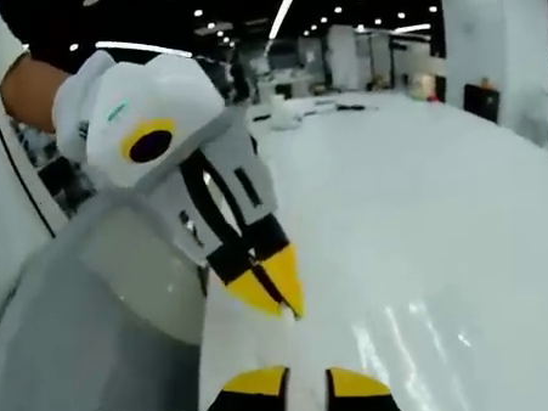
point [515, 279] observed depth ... 20 centimeters.
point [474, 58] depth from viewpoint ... 167 centimeters.
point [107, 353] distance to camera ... 21 centimeters.
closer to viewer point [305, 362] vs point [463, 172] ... Point [305, 362].
